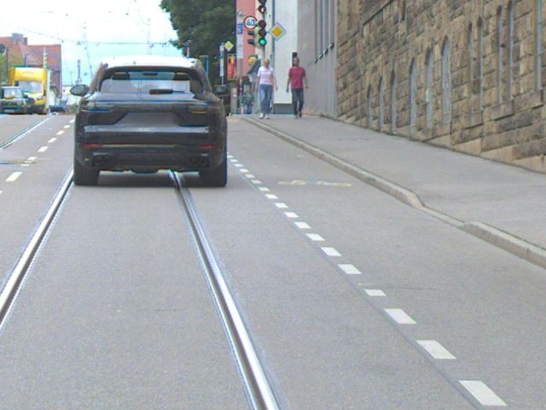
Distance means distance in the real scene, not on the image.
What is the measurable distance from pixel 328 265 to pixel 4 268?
265 cm

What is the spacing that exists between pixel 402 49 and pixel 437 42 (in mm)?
7202

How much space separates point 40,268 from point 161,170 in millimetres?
13725

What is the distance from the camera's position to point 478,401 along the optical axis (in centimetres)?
1276

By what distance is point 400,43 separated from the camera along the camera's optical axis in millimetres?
61125

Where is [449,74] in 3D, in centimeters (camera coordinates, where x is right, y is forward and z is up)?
(336, 5132, 248)

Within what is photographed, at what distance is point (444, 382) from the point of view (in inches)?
536

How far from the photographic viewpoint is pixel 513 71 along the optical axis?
138 feet

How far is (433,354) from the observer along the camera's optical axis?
14.8 m

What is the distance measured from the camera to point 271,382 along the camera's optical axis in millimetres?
13618

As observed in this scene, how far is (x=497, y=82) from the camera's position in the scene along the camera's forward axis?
43.7 metres

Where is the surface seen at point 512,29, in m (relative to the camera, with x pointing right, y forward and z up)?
(3.73, 42.02, 2.72)

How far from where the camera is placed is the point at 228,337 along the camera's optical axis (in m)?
15.5

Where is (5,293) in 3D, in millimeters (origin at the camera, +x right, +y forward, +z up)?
(-1808, 18180, -592)

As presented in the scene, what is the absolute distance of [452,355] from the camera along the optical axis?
586 inches
